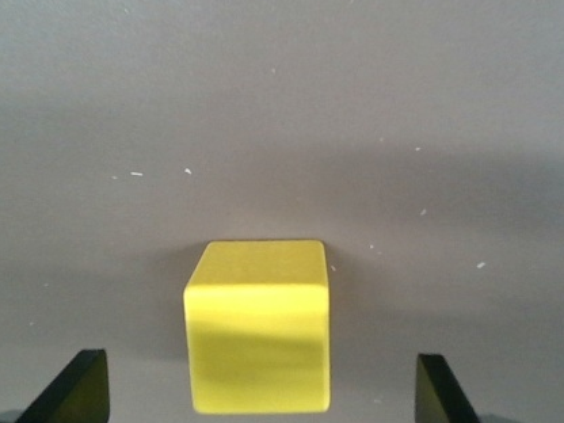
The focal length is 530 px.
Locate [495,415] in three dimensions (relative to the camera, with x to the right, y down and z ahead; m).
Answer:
(0.098, 0.093, 0.243)

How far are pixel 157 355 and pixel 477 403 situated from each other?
14.7 centimetres

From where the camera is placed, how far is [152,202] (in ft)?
0.73

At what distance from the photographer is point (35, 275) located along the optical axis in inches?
9.15

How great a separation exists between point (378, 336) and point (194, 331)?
3.58 inches

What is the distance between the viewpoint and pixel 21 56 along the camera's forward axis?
0.21 metres

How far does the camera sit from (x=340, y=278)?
228 mm

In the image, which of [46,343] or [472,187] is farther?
[46,343]

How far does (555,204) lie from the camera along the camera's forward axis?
0.21 meters

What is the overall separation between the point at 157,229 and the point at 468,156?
13.3 centimetres

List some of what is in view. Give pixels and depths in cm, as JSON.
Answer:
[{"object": "yellow block", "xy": [259, 324], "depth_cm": 18.0}]

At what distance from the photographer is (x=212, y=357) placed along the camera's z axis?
18.4 cm

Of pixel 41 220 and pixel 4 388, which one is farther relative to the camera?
pixel 4 388

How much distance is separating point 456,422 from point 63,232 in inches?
6.89

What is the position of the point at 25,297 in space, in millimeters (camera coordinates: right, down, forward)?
(-112, 37, 235)

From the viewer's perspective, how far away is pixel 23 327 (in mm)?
239

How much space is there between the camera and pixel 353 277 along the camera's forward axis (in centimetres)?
22.7
